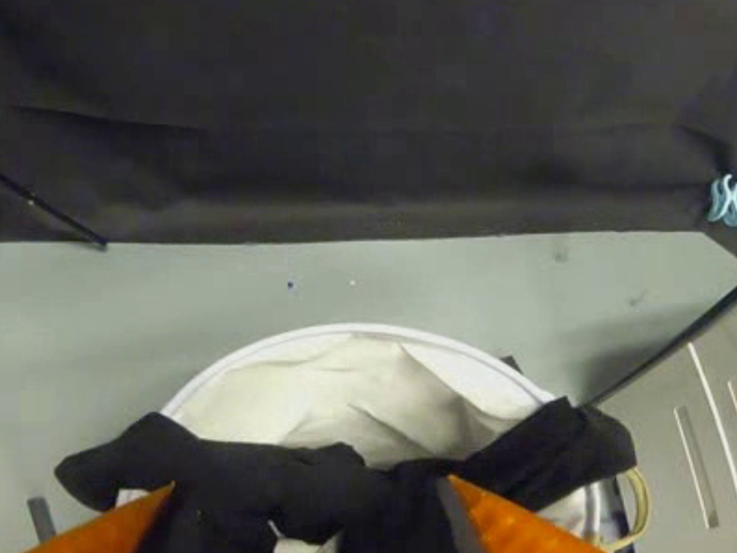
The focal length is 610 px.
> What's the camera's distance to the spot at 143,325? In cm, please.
98.2 centimeters.
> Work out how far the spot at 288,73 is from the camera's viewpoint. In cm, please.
75.6 centimeters from the camera.
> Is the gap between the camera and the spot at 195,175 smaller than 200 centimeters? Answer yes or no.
yes
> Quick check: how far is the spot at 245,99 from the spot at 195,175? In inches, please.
About 8.1 inches.
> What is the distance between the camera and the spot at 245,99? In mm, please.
I'd estimate 791 millimeters.
